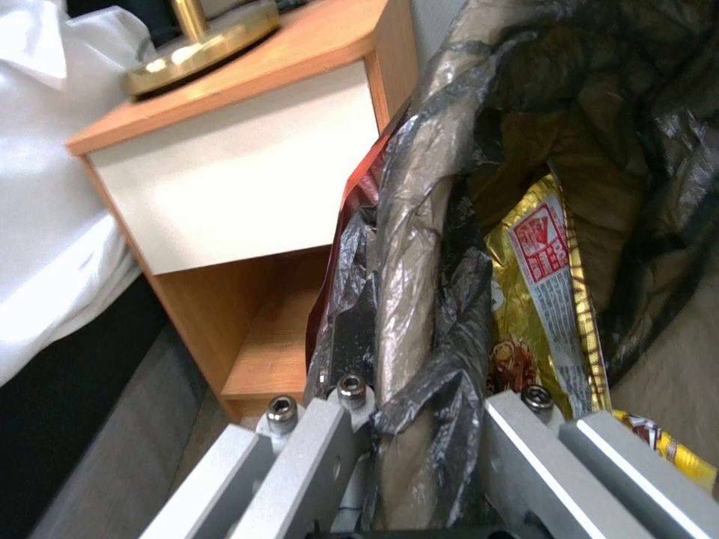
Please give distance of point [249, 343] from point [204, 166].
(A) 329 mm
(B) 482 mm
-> A
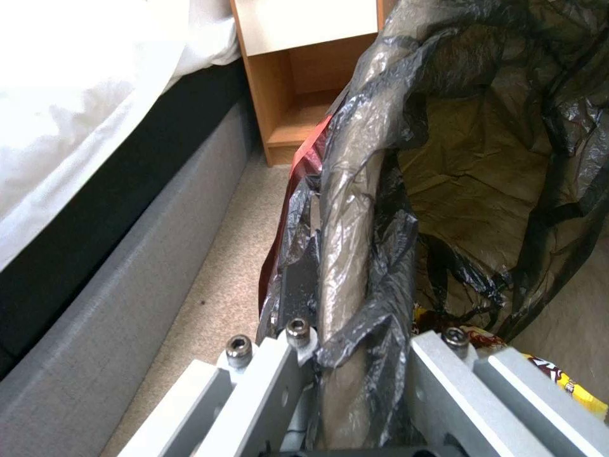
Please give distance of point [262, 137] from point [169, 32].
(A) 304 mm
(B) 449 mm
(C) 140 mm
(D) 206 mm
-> B
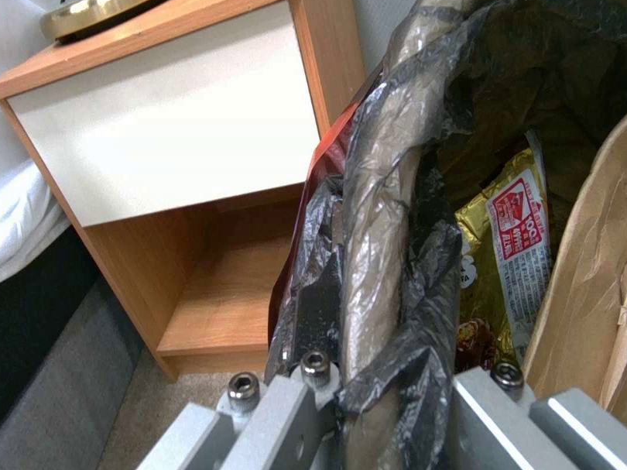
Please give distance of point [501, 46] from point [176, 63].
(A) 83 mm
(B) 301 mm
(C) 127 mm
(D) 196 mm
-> B
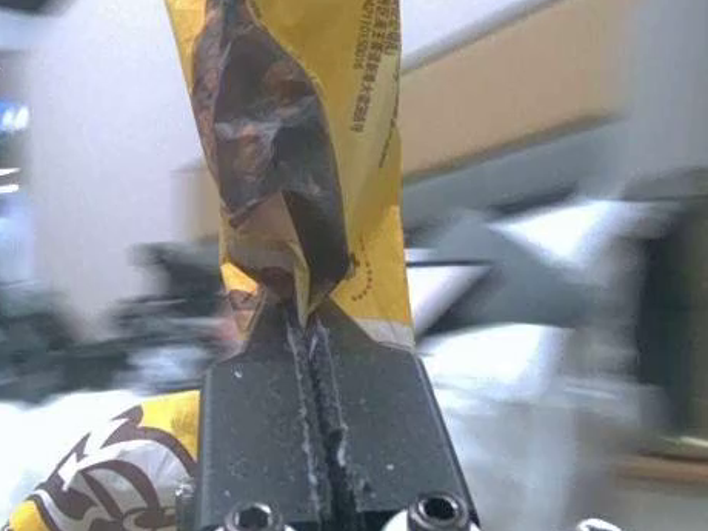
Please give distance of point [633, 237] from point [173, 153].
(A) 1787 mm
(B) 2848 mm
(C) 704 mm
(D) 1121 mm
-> A
